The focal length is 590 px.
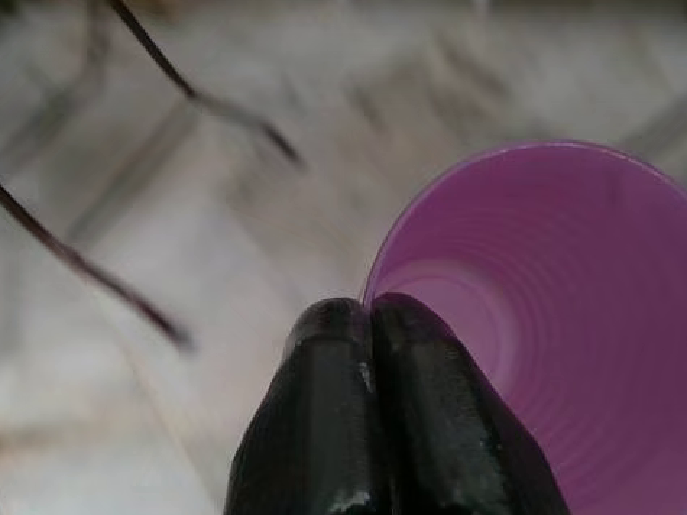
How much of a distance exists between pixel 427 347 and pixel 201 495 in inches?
30.79

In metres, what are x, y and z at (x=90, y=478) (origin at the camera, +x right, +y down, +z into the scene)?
(-0.346, 0.302, 0.779)

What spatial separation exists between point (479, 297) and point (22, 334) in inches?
36.99

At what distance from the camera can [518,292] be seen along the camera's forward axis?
0.163 metres

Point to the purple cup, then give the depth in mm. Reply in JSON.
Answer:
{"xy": [580, 350], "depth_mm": 153}

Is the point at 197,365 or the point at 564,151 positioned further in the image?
the point at 197,365

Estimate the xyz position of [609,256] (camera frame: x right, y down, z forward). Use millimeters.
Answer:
(64, 0, 143)

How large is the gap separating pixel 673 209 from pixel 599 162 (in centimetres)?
2.1

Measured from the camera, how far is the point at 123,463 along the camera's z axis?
78.9 cm

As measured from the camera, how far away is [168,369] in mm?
872

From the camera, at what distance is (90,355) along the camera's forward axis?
2.918 feet

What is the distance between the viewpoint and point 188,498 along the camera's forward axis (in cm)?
76.1

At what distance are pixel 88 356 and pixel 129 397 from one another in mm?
105

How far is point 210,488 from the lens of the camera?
768 mm

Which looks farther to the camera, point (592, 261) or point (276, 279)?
point (276, 279)

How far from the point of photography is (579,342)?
0.503ft

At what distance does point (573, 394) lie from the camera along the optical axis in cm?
15.1

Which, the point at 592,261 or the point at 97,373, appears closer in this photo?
the point at 592,261
